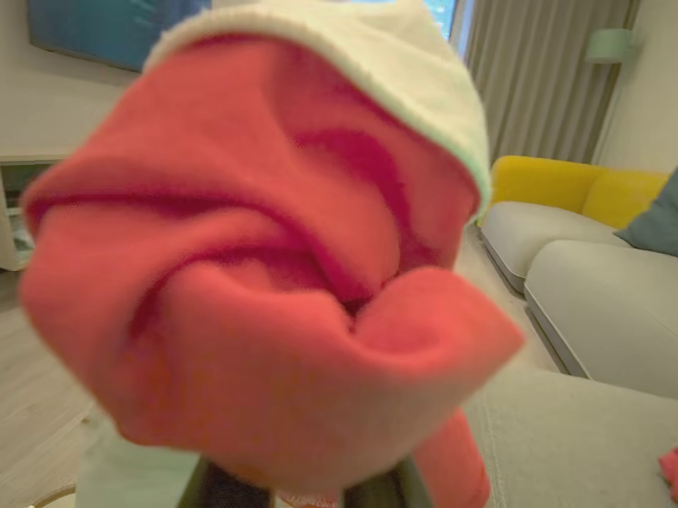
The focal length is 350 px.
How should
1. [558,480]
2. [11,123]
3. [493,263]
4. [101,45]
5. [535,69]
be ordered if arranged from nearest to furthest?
[558,480] → [11,123] → [101,45] → [493,263] → [535,69]

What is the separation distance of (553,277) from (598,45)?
276.6cm

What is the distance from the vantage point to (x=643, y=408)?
43.2 cm

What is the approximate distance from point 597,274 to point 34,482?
1.463m

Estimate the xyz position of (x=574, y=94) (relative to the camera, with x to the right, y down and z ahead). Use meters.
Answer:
(2.065, -1.410, 3.219)

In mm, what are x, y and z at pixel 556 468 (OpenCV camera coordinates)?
(200, 198, 335)

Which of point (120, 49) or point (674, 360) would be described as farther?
point (120, 49)

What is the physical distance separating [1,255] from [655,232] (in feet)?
7.778

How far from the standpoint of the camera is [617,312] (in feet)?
3.024

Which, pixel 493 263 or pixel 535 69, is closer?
pixel 493 263

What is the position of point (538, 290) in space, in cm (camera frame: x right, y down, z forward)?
(78.2, 14.4, 145.3)

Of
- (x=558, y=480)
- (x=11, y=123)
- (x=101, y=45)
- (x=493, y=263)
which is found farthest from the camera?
(x=493, y=263)

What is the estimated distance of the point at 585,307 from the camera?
3.540 ft

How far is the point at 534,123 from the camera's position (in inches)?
131.89

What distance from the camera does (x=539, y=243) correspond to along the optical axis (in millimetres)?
1633

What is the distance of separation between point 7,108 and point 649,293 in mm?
2169

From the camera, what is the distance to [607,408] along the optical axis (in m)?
0.424

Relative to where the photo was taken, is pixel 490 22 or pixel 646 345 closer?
pixel 646 345

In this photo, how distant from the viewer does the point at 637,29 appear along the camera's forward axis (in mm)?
2919

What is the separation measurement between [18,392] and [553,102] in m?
4.053

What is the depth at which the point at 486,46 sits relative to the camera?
10.915 ft

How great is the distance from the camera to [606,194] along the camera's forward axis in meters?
2.209

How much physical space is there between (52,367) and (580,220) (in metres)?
2.340
